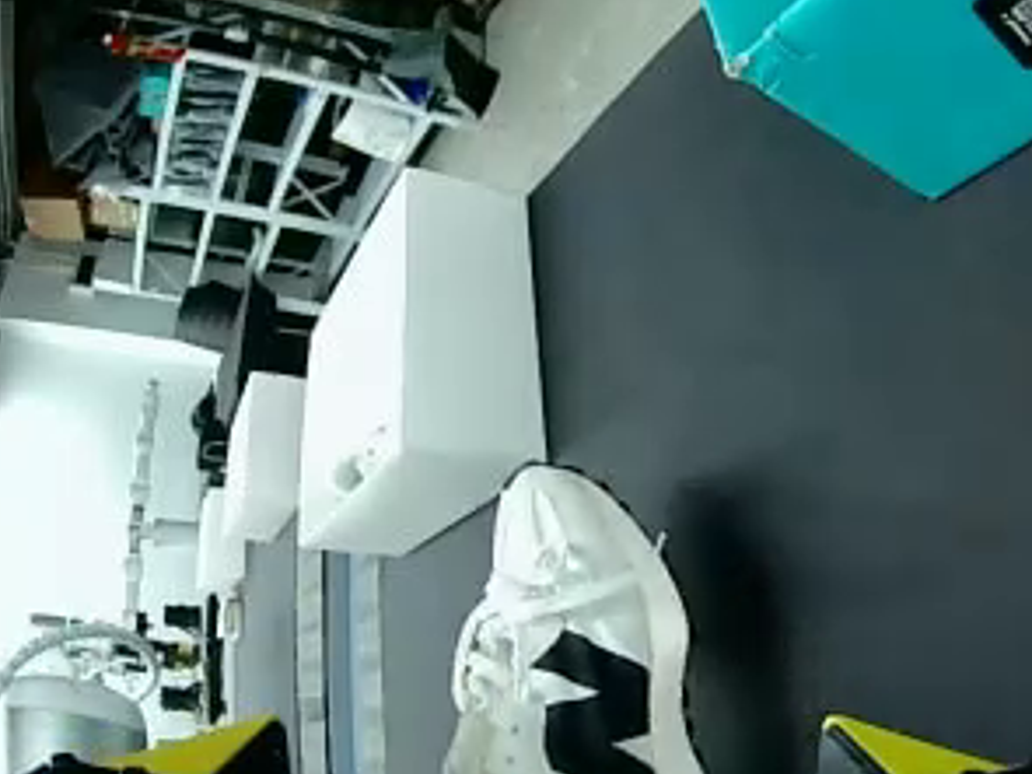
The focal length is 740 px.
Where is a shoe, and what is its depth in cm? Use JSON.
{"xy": [568, 747], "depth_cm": 34.5}
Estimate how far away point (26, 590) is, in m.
3.654
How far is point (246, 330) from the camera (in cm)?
346.4
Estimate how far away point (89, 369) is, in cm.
419.4
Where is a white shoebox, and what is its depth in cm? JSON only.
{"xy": [421, 408], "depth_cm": 60.1}
